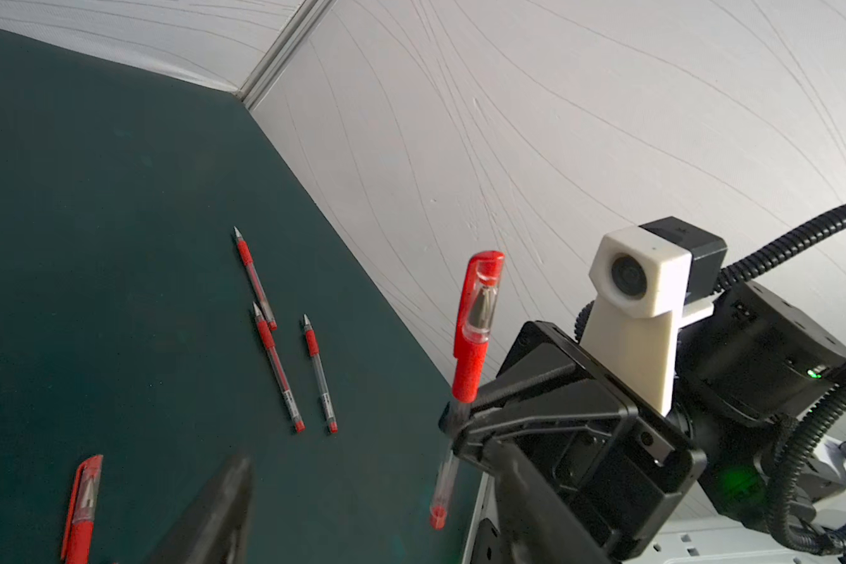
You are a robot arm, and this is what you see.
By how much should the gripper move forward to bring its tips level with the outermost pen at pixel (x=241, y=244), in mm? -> About 381 mm.
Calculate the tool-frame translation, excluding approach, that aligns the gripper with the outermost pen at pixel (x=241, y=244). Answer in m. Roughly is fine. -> Shift 0.15 m to the left and 0.15 m down.
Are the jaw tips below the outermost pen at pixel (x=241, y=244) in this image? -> Yes.
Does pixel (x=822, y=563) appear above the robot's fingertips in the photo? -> No.
